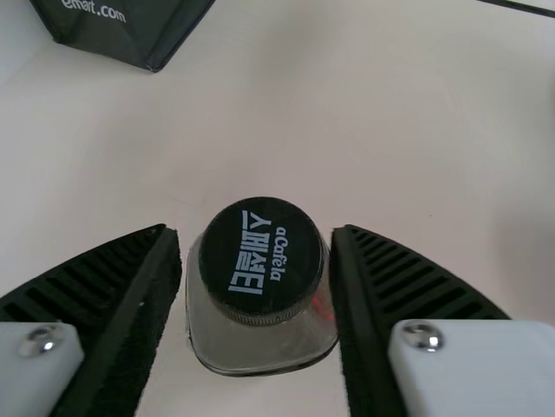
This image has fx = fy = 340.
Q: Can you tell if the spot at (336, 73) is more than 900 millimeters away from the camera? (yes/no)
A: No
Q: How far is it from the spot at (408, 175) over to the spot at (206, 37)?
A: 274 millimeters
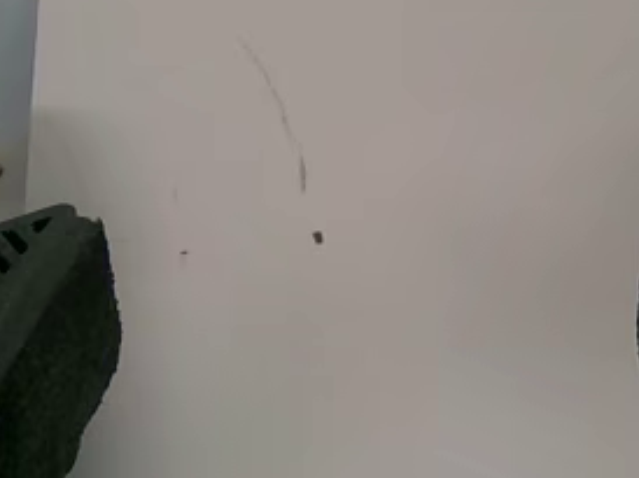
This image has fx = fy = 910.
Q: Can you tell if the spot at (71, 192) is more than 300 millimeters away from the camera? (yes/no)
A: Yes
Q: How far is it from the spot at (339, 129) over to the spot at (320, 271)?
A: 77 millimeters
